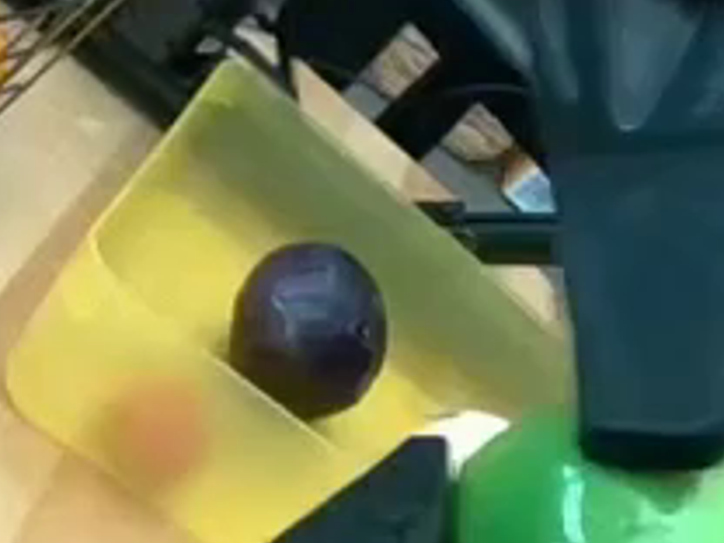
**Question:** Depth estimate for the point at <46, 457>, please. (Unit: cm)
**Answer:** 35.6 cm

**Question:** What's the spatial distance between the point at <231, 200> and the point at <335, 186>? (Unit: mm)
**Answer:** 47 mm

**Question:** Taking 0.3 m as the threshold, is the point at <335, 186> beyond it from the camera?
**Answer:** Yes

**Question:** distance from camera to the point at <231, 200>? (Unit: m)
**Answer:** 0.511 m

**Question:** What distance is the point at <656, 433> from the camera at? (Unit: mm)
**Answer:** 90 mm

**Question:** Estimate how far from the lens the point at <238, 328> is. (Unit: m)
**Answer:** 0.424 m

